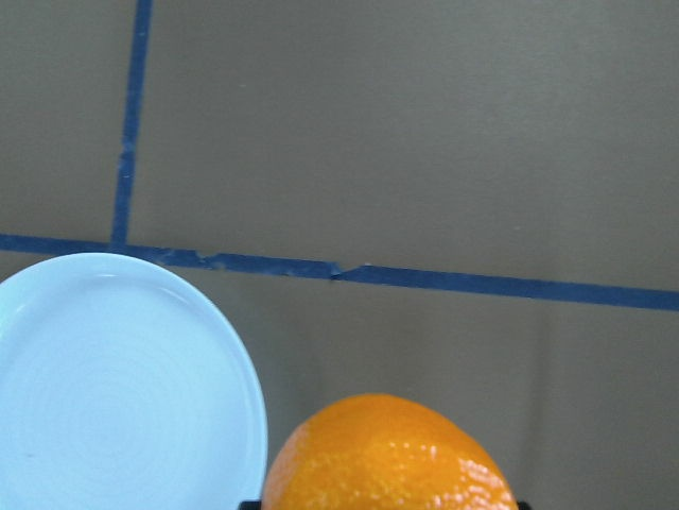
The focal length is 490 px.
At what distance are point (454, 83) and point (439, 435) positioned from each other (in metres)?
0.195

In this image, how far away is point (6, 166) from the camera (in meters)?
0.297

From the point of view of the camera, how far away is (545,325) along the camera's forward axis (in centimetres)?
25.7

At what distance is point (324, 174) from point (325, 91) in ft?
0.158

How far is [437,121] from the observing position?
0.890 feet

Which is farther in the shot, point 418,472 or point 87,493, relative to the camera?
point 87,493

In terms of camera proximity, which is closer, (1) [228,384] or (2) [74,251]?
(1) [228,384]

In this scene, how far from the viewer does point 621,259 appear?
256 millimetres

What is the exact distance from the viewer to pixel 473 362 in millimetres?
259

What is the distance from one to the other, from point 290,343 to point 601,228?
0.581 feet

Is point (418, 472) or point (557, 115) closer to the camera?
point (418, 472)

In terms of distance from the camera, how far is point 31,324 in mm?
278

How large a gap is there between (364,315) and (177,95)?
169 millimetres

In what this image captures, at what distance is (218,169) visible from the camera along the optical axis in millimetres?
283

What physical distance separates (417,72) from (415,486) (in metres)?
0.219

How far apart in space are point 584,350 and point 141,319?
0.238 metres

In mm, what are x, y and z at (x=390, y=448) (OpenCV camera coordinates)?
(15, 56, 140)

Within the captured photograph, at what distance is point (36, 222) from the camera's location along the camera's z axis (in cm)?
29.2

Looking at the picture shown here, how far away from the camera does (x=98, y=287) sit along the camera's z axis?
0.893ft

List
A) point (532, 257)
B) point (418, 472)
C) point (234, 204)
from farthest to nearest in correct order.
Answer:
point (234, 204) > point (532, 257) > point (418, 472)

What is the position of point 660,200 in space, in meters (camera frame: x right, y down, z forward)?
(0.168, -0.028, 0.256)

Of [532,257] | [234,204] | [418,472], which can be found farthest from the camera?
[234,204]

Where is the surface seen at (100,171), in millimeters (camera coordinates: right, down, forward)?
(-142, -48, 291)
